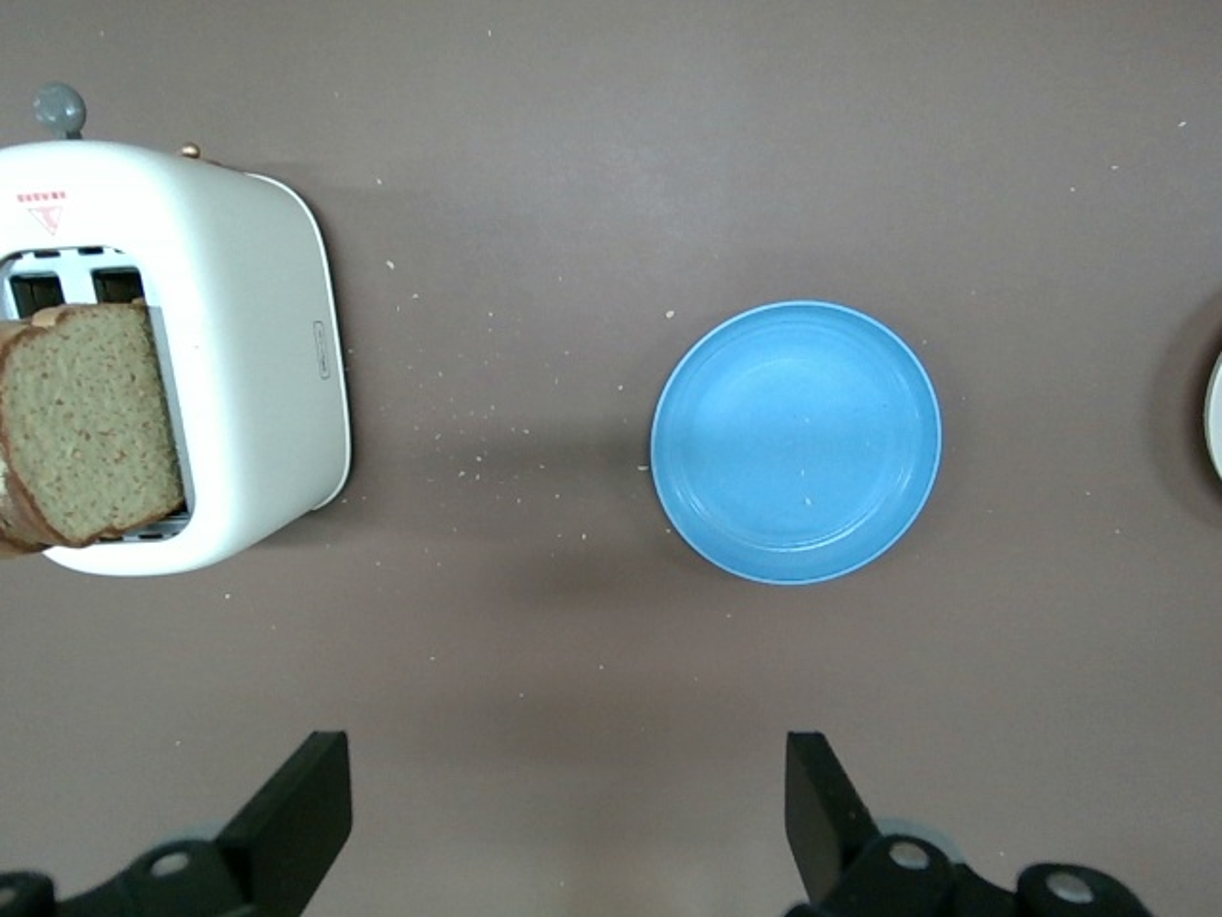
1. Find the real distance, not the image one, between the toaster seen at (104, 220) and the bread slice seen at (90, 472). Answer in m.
0.121
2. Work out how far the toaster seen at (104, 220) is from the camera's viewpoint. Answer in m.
0.350
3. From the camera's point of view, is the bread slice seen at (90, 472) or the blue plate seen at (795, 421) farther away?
blue plate
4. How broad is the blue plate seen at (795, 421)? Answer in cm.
19.8
